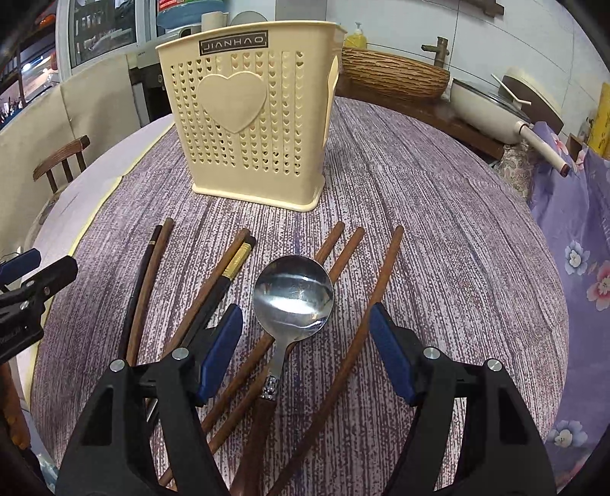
Is the point at (163,105) more than 30 centimeters from where the picture was taken? Write 1 for yes and 0 for no. 1
I'd like to know which is nearer the camera: the point at (260,74) or the point at (323,177). Reply in plain English. The point at (260,74) is in front.
Need the camera-distance difference: the point at (137,334) minus the point at (347,432). Reply in plain English. Approximately 2.3 centimeters.
Estimate the distance between the camera and the point at (292,305). Reply in plain English. It's roughly 12.3 centimeters from the lens.
In this picture, how far from the camera is the point at (327,407)? Reply in plain English. The camera is 10.6 centimeters from the point at (327,407).
How far do you reckon the point at (260,74) is from the point at (163,105)? Reply in plain English. I get 88.1 centimeters.
Could you tell me how far apart the point at (327,407) and the point at (137,334) really are? Reply in plain English. Estimated: 13.0 centimeters.
